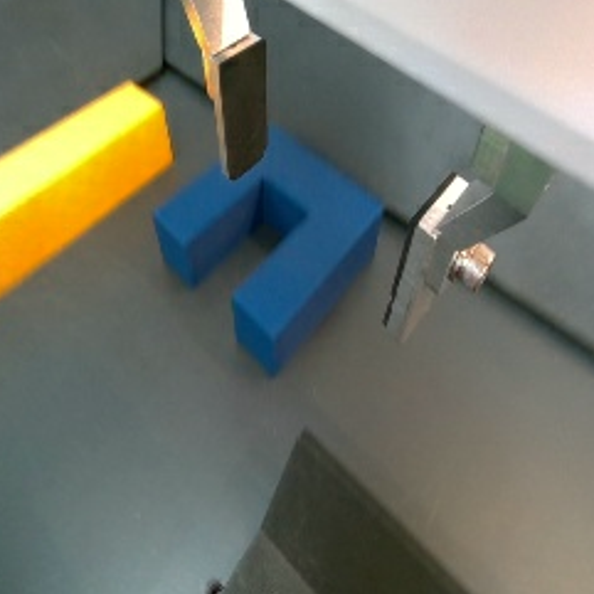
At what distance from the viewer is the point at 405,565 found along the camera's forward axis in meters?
0.14

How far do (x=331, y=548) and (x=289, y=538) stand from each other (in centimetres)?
1.9

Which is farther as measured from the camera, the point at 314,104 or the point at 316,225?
the point at 314,104

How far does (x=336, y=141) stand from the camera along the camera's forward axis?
0.29 metres

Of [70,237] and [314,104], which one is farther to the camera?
[314,104]

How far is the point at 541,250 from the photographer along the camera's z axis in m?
0.23

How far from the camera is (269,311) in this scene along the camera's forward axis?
19.6cm

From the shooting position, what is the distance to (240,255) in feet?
0.84

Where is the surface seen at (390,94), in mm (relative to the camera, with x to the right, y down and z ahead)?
(65, -106, 271)

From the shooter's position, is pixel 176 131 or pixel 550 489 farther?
pixel 176 131

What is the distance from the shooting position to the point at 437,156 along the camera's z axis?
25.8 cm

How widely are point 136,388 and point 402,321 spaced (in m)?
0.15

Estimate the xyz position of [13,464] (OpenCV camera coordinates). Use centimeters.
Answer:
(-13.8, 6.1, 18.3)

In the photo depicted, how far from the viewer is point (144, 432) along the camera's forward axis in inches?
7.62

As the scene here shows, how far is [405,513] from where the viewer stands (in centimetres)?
18.0

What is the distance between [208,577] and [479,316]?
188 mm

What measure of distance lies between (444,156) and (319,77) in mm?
105

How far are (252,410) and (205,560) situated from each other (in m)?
0.06

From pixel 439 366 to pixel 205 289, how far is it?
14.4cm

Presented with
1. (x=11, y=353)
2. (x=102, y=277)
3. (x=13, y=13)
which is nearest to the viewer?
(x=11, y=353)

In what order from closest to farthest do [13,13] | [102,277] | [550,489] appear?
[550,489] → [102,277] → [13,13]

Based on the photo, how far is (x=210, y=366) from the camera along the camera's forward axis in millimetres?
214

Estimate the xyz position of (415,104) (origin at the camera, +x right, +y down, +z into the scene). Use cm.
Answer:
(8.0, -9.8, 26.5)
